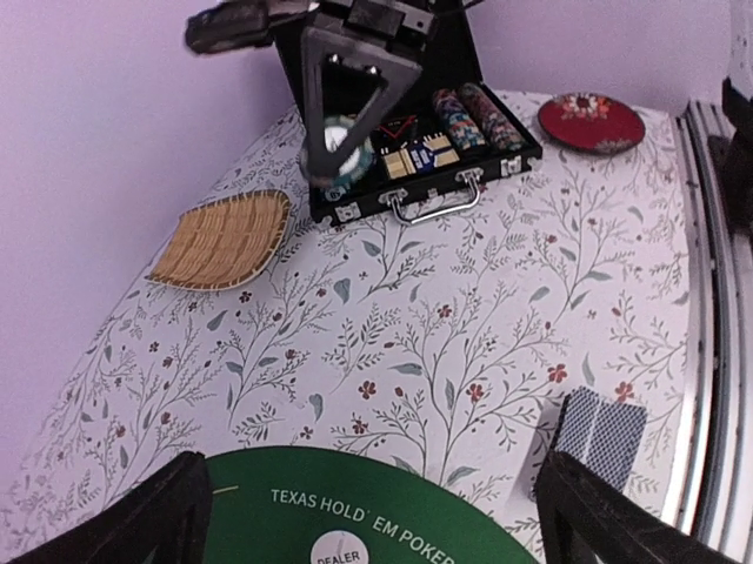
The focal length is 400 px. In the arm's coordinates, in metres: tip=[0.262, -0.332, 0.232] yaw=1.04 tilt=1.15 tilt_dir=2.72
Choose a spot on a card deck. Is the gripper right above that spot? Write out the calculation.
Card deck: pixel (600, 437)
Where the gripper would land: (443, 526)
Error right in the image ≈ 0.123 m
Error up in the image ≈ 0.045 m
Image right, in the arm's axes = (cos(yaw), sin(yaw)) = (cos(1.04), sin(1.04)) = (0.506, 0.862)
Image up, in the arm's axes = (-sin(yaw), cos(yaw)) = (-0.862, 0.506)
Move = error right × image right + error up × image up = 0.123 × (0.506, 0.862) + 0.045 × (-0.862, 0.506) = (0.023, 0.129) m
New position = tip + move = (0.262, -0.332) + (0.023, 0.129) = (0.285, -0.203) m
Distance to move = √(0.023² + 0.129²) = 0.131 m
Lined up (within 0.02 m)? 0.131 ≥ 0.02, so no
